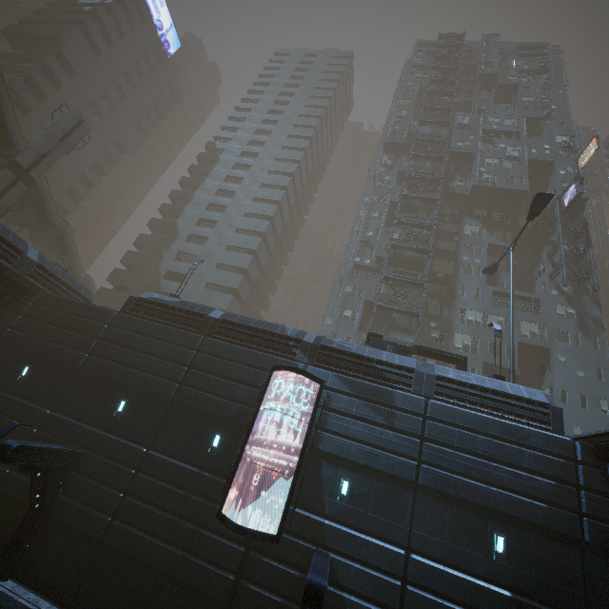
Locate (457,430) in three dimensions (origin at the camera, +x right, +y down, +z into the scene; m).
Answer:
(6.76, 5.58, 13.48)

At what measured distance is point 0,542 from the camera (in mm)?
13172

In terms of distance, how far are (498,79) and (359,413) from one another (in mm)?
62729

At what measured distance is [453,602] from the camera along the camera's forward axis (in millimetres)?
10945

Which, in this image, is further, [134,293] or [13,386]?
[134,293]

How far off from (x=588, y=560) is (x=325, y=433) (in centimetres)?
1044

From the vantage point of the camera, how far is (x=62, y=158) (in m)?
43.6

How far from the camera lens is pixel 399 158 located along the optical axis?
44.7 m

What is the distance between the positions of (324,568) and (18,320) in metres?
21.8

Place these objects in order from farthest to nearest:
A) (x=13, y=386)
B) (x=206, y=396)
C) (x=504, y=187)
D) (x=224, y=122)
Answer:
(x=224, y=122) → (x=504, y=187) → (x=13, y=386) → (x=206, y=396)

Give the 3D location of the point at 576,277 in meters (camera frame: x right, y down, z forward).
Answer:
(28.94, -2.89, 32.44)

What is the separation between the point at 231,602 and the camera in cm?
1139

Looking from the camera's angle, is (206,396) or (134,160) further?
(134,160)

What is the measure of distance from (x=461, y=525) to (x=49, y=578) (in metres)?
16.8

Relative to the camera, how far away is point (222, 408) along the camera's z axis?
14914 mm

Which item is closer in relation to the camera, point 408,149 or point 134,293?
point 134,293

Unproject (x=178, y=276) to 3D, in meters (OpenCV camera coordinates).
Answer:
(-15.60, -3.47, 37.69)

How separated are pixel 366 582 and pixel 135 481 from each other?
1046cm

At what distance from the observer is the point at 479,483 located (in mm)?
12469

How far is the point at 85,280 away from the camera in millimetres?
37219

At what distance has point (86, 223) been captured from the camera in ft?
222

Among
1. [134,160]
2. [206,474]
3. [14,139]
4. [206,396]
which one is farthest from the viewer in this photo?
[134,160]

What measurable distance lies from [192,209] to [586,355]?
48184 mm
